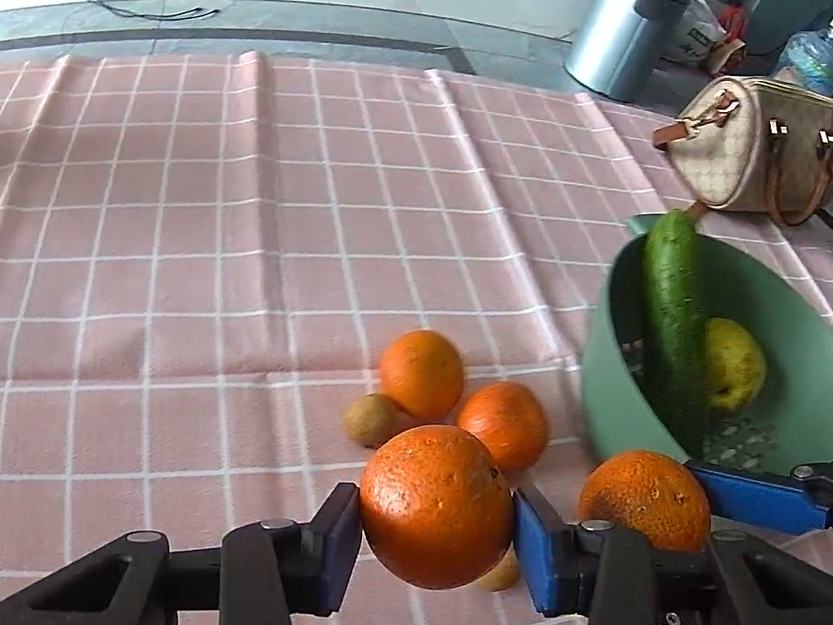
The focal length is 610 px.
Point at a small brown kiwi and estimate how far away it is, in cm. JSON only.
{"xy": [373, 419], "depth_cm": 28.0}
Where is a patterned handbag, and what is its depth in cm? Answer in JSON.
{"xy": [759, 149], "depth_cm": 47.0}
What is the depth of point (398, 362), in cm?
28.8
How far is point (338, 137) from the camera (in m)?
0.433
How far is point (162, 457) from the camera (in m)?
0.256
